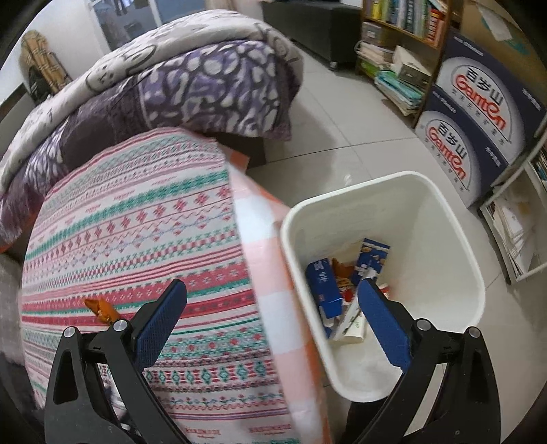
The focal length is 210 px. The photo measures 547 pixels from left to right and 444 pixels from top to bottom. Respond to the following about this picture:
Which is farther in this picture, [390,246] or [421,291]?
[390,246]

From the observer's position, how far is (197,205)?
0.238 metres

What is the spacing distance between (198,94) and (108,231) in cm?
28.2

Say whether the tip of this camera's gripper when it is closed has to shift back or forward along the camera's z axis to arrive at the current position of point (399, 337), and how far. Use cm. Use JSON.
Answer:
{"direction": "back", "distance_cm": 6.7}

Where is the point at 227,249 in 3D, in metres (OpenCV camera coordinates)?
(-0.047, 0.026, 0.208)

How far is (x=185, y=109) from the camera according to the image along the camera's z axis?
335 millimetres

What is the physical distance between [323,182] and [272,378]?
0.497m

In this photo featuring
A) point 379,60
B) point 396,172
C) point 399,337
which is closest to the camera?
point 399,337

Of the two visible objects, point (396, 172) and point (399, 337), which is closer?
point (399, 337)

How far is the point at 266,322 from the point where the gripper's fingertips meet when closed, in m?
0.070

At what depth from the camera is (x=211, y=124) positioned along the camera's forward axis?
372 mm

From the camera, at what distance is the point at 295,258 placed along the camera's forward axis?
0.199 meters

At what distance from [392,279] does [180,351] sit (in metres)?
0.396

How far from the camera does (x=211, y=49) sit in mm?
296

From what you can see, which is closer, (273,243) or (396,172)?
(273,243)

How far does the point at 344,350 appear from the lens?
354 mm

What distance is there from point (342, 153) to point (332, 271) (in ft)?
1.248

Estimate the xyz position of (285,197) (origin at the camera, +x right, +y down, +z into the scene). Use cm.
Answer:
(3.1, -6.8, 54.5)

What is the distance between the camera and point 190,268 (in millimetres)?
202

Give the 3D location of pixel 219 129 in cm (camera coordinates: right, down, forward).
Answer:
(-10.9, -18.9, 38.4)

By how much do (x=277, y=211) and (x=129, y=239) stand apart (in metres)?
0.190

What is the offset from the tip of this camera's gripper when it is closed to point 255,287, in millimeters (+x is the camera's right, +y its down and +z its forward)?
(-19, 23, 61)

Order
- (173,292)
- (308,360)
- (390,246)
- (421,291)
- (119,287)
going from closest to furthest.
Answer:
(173,292), (308,360), (119,287), (421,291), (390,246)

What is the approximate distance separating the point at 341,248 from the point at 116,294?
0.373 m

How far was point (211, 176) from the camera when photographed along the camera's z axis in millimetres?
252

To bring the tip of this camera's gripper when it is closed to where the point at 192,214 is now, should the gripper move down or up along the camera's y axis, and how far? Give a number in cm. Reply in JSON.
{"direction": "up", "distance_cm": 4.6}

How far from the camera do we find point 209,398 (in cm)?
14.2
